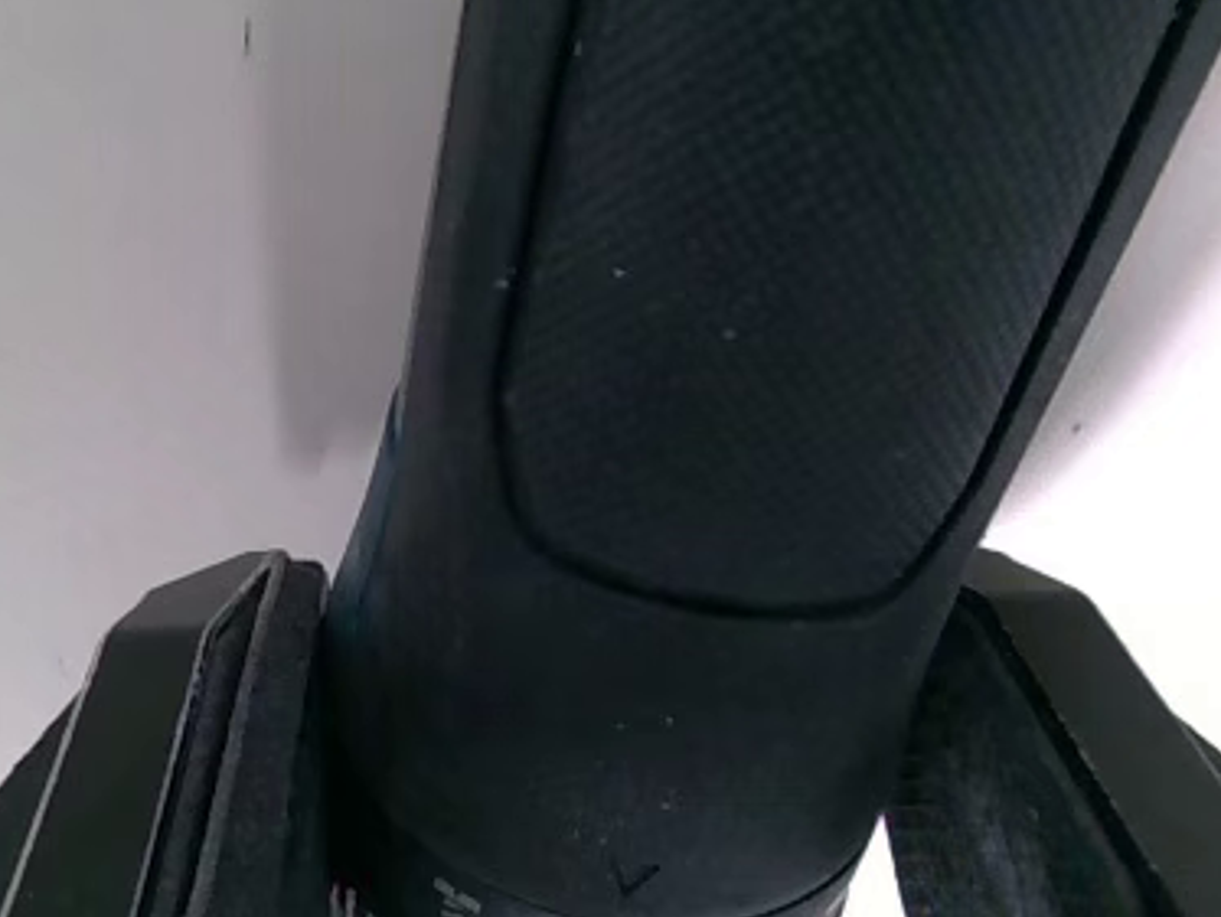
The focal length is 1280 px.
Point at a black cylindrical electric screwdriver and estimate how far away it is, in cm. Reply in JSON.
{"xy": [837, 57], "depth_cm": 5.6}
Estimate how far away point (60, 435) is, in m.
0.110
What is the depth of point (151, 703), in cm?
7.0
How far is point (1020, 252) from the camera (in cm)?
6.2
